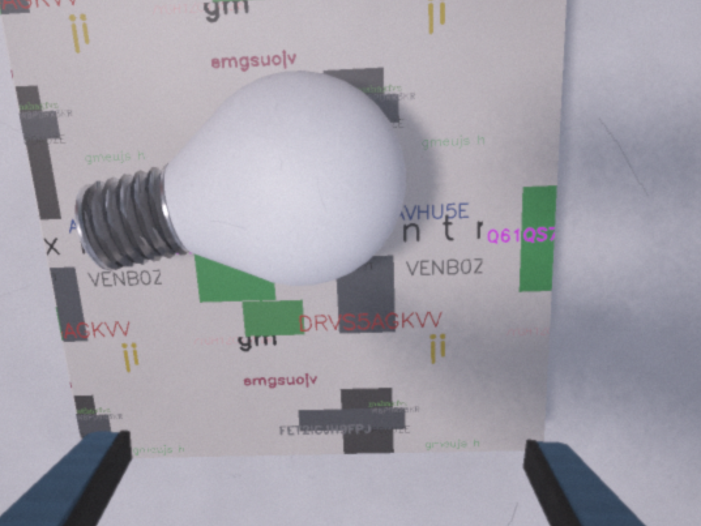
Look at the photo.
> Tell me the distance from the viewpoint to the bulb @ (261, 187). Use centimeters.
14.1
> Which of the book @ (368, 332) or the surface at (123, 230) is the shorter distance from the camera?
surface at (123, 230)
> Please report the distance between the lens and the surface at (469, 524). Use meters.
0.267
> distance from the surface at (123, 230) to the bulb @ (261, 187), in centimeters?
4.6
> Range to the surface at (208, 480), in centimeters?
26.3
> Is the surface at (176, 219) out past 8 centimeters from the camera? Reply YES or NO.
YES
